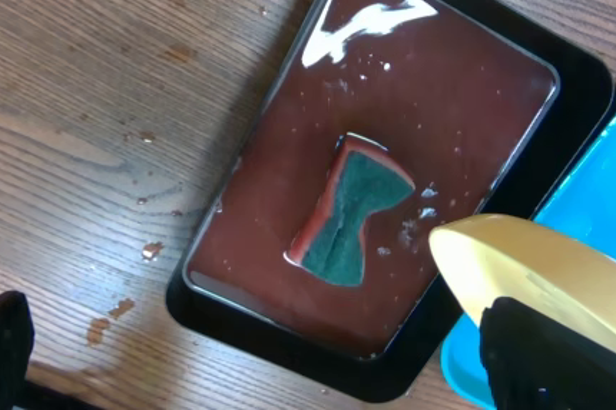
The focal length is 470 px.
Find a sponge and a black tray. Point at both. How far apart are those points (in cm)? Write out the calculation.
Sponge: pixel (368, 185), depth ≈ 30.7 cm
Black tray: pixel (376, 380), depth ≈ 35.0 cm
Offset in the image plane ≈ 15.1 cm
Depth offset = 35.0 - 30.7 = 4.3 cm
Total distance = √(offset in the image plane² + depth offset²) = √(15.1² + 4.3²) = 15.7 cm
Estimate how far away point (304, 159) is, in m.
0.319
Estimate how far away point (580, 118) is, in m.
0.288
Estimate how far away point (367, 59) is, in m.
0.302
